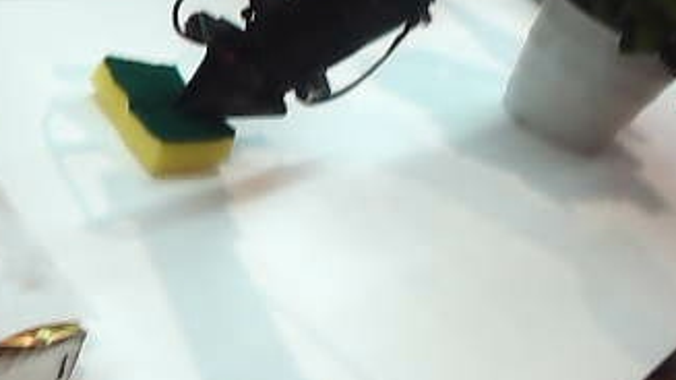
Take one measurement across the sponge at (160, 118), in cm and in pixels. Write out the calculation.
Actual size ≈ 11.8 cm
Endpoints: (104, 58), (211, 173)
Size in the image = √((211 - 104)² + (173 - 58)²) = 157 px
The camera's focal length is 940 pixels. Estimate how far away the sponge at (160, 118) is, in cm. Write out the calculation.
Distance from the camera = focal length × actual size / size in the image = 940 × 11.8 / 157 = 70.6 cm
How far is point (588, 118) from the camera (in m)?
0.947
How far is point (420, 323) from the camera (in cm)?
64.0
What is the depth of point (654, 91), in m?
0.928
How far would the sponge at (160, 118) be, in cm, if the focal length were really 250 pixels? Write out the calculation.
Distance from the camera = focal length × actual size / size in the image = 250 × 11.8 / 157 = 18.8 cm
